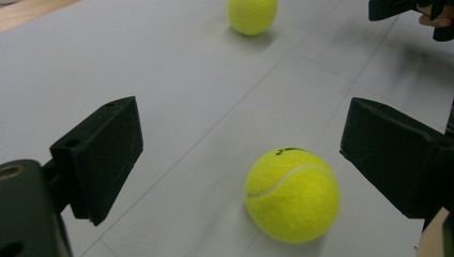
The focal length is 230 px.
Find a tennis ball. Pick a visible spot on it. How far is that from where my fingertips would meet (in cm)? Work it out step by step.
Where the fingertips would meet: pixel (237, 118), depth ≈ 10.8 cm
Tennis ball: pixel (292, 186), depth ≈ 14.3 cm
Ahead = object depth - fingertip depth = 14.3 - 10.8 = 3.5 cm
Right of the fingertips ≈ 3.6 cm
Down from the fingertips ≈ 4.1 cm
Straight-line distance = sqrt(ahead^2 + right^2 + down^2) = sqrt(3.5^2 + 3.6^2 + 4.1^2) = 6.5 cm
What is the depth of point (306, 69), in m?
0.30
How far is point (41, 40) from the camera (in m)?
0.29
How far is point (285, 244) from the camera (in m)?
0.18
